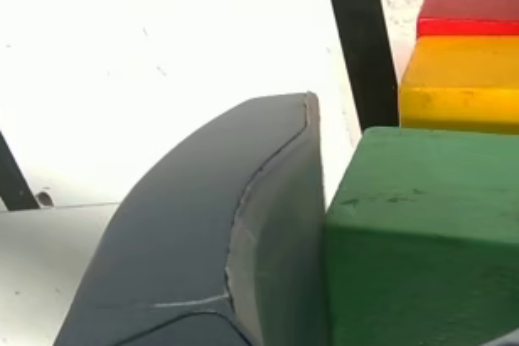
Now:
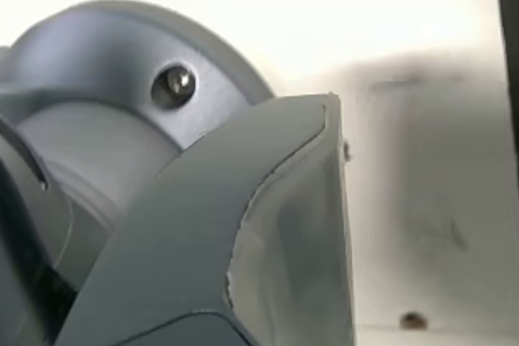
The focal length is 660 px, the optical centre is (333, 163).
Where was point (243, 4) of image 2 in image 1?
out of view
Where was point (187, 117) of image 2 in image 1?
out of view
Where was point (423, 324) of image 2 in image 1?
out of view
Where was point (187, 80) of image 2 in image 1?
out of view
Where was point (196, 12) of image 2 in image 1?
out of view
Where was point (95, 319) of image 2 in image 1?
on the gripper
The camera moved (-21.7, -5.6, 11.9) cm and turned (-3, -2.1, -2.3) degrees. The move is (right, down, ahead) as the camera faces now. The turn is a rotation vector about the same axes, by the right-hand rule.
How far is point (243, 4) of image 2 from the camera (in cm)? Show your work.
Same point in image 1: out of view, so can't triangulate
Estimated depth ≈ 18.2 cm
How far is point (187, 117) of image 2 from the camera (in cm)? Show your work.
Same point in image 1: out of view, so can't triangulate
Estimated depth ≈ 18.6 cm
